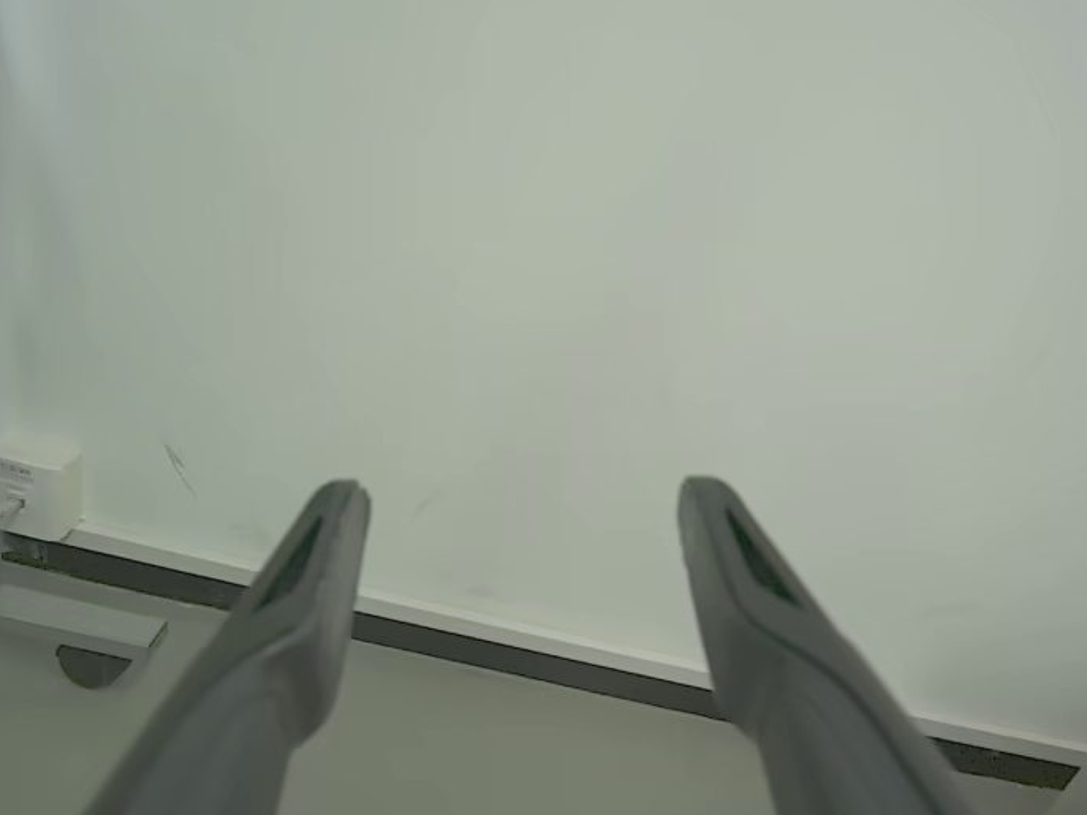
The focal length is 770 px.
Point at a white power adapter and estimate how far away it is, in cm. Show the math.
Location: (35, 456)
Endpoints: (37, 434), (37, 538)
Apparent size = 538 − 434 = 104 px
Actual size ≈ 11.1 cm
Distance from the camera = focal length × actual size / apparent size = 770 × 11.1 / 104 = 82.2 cm
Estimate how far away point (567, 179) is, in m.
0.67
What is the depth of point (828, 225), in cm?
67.0
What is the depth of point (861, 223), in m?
0.67
